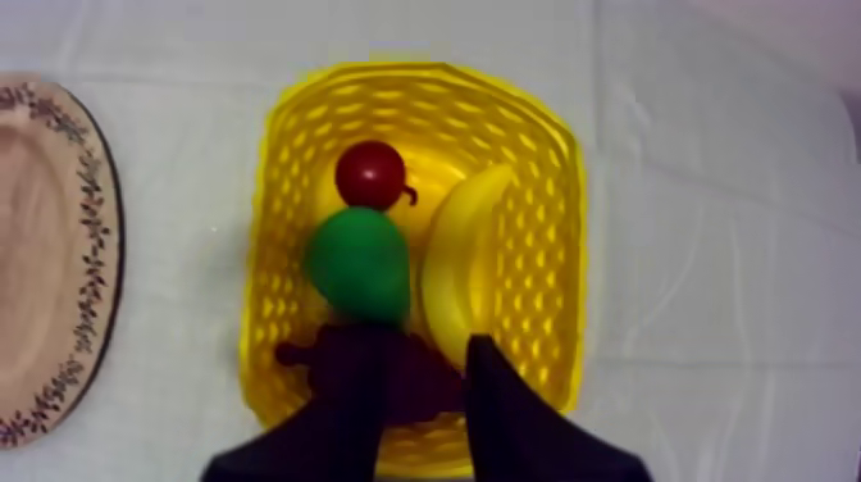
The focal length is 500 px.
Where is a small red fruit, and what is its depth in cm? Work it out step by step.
Position in the image: (372, 169)
Opposite edges: (338, 189), (403, 168)
Size in pixels = √((403 - 338)² + (189 - 168)²) = 68 px
Actual size ≈ 4.6 cm
Distance from the camera = focal length · actual size / size in pixels = 500 · 4.6 / 68 = 33.8 cm
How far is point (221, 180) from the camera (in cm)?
32.5
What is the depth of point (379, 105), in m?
0.298
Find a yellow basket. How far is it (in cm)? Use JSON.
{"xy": [461, 122], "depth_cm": 31.6}
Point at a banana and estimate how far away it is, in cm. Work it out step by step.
Position in the image: (461, 221)
Opposite edges: (439, 349), (477, 174)
Size in pixels = √((477 - 439)² + (349 - 174)²) = 179 px
Actual size ≈ 12.6 cm
Distance from the camera = focal length · actual size / size in pixels = 500 · 12.6 / 179 = 35.2 cm
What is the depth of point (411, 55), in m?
0.370
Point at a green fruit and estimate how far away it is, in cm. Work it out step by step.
Position in the image: (356, 255)
Opposite edges: (356, 208), (356, 319)
Size in pixels = 319 - 208 = 111 px
Actual size ≈ 6.9 cm
Distance from the camera = focal length · actual size / size in pixels = 500 · 6.9 / 111 = 31.1 cm
